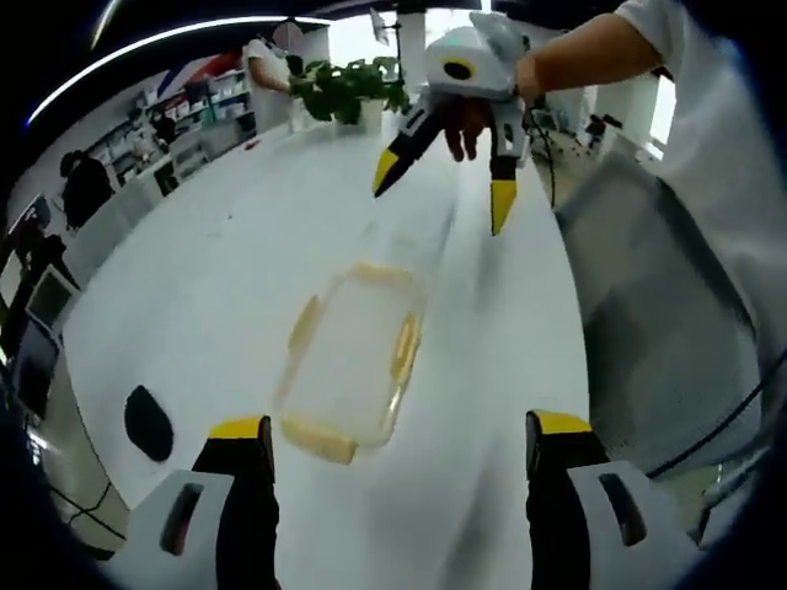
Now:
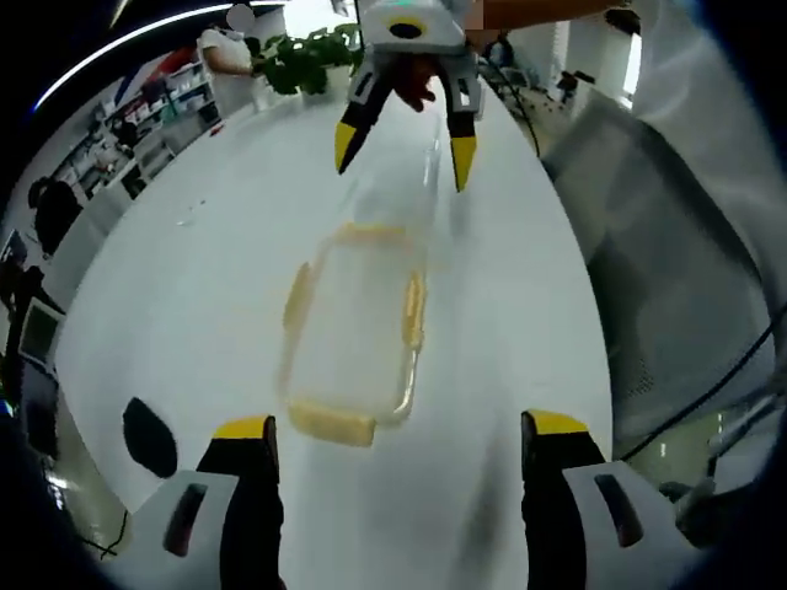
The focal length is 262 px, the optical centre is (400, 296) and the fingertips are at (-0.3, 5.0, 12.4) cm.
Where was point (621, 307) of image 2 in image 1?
[613, 369]
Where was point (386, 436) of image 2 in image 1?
[366, 458]
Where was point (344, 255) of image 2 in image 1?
[353, 291]
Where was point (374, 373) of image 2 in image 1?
[362, 401]
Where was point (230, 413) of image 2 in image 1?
[229, 412]
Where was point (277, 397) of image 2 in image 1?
[272, 409]
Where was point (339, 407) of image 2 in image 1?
[326, 427]
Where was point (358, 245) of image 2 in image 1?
[367, 283]
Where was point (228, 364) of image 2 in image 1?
[233, 372]
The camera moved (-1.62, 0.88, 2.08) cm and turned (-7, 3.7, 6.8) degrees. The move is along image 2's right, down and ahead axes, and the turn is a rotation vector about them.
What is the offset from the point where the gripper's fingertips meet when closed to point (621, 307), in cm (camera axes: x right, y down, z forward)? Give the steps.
Same point in image 1: (613, 369)
Lens distortion: too large to triangulate
Depth by eye ≈ 20.0 cm
Right of the camera ≈ 23.1 cm
Down from the camera ≈ 1.2 cm
Offset = (right, down, depth) - fingertips = (23.1, 1.2, 20.0) - (-0.3, 5.0, 12.4) = (23.4, -3.8, 7.6) cm
Is that point where the fingertips would close? no
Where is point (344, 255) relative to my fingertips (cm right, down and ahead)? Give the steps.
Same point in image 1: (353, 291)
Lens distortion: too large to triangulate
Depth by eye ≈ 26.0 cm
Right of the camera = (x - centre x) · depth / focal length = (344 - 400) · 26.0 / 262 = -5.6 cm
Down from the camera = (y - centre y) · depth / focal length = (255 - 296) · 26.0 / 262 = -4.1 cm
Offset = (right, down, depth) - fingertips = (-5.6, -4.1, 26.0) - (-0.3, 5.0, 12.4) = (-5.3, -9.1, 13.6) cm
Is that point where the fingertips would close? no
